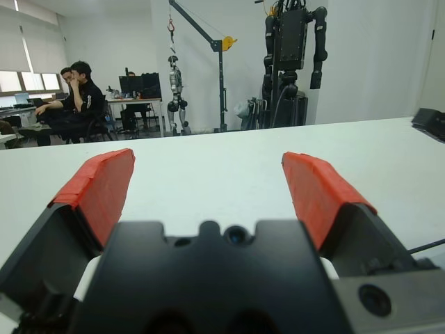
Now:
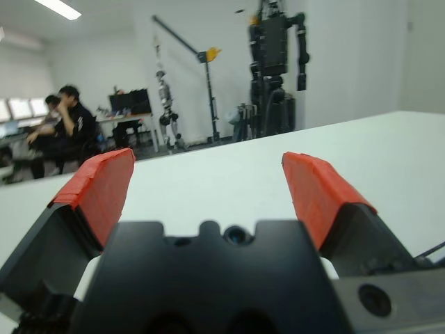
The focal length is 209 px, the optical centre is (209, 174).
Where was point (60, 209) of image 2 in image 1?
on the gripper
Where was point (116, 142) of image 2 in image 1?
[123, 125]
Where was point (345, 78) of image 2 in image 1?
[360, 80]
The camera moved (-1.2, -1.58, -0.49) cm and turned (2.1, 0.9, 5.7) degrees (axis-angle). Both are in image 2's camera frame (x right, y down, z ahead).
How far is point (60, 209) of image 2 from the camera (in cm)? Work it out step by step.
Same point in image 1: it moves with the camera, so can't triangulate
Depth by eye ≈ 7.4 cm
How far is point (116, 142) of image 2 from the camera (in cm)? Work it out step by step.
Same point in image 1: (123, 125)
Lens distortion: small
Corrected for the turn = (123, 125) rotated by (-2.1, -0.9, -5.7) degrees = (116, 142)
Shift in x = 116 − 116 = 0 px, too small to triangulate
Depth by eye ≈ 374.7 cm
